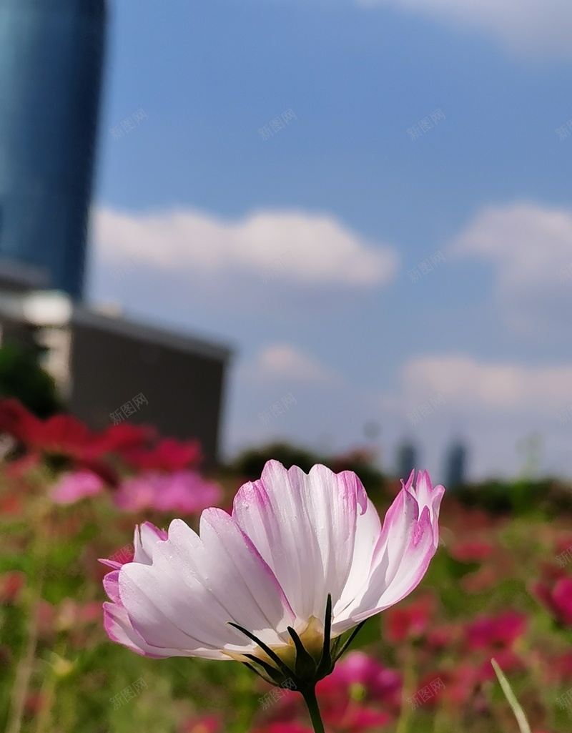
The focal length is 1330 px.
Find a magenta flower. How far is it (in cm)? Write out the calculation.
Position in the image: (168, 493)
Endpoints: (115, 495), (220, 491)
Size in the image = sqrt((220 - 115)**2 + (495 - 491)**2) = 105 px
Real size ~ 6.1 cm
Depth = focal length * real size / size in the image = 1330 * 6.1 / 105 = 77.3 cm
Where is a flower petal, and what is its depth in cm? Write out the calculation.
Position in the image: (205, 589)
Endpoints: (119, 581), (284, 599)
Size in the image = sqrt((284 - 119)**2 + (599 - 581)**2) = 166 px
Real size ~ 4.2 cm
Depth = focal length * real size / size in the image = 1330 * 4.2 / 166 = 33.7 cm
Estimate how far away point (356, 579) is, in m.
0.336
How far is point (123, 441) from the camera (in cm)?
63.9
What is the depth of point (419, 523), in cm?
32.7
